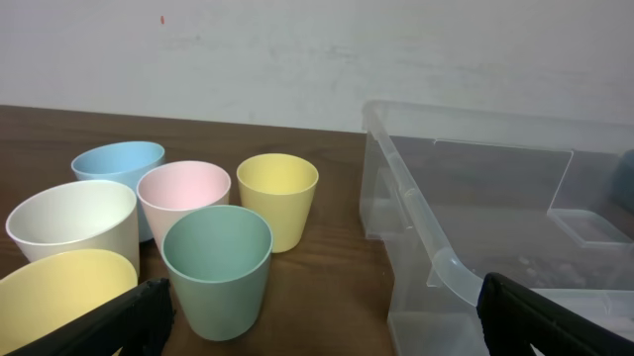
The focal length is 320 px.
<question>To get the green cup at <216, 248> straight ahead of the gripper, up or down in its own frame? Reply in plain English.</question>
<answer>In the gripper frame, pointing straight at the green cup at <216, 248> requires the gripper to move down.</answer>
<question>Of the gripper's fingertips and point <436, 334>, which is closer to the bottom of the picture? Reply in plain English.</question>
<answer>Point <436, 334> is closer to the bottom edge than the gripper's fingertips.</answer>
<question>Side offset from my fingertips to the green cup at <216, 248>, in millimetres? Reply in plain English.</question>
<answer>Something like 86 millimetres to the left.</answer>
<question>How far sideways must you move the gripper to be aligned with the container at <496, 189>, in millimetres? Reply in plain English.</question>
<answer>Close to 238 millimetres to the right.</answer>
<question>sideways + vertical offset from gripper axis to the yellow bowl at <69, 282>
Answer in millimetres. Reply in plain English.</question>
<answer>Go 160 millimetres to the left and 78 millimetres down.</answer>
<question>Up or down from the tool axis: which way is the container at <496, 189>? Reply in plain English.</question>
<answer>For pointing at the container at <496, 189>, the required vertical shift in the gripper's own frame is down.</answer>
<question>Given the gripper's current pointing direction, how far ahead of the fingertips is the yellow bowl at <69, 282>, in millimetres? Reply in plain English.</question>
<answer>About 84 millimetres.</answer>
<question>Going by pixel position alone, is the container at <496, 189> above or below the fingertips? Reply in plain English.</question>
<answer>The container at <496, 189> appears above the fingertips in the photo.</answer>
